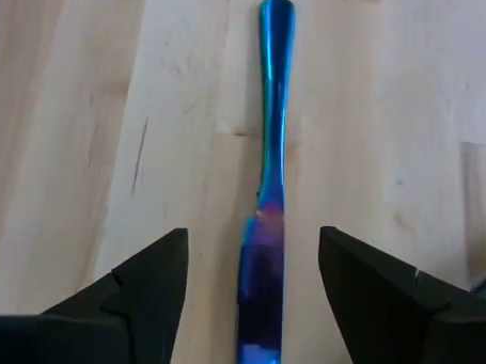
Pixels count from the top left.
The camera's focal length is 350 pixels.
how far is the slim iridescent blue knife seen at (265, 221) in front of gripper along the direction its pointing Around 0.051 metres forward.
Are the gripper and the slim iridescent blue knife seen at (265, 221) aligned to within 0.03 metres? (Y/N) Y.
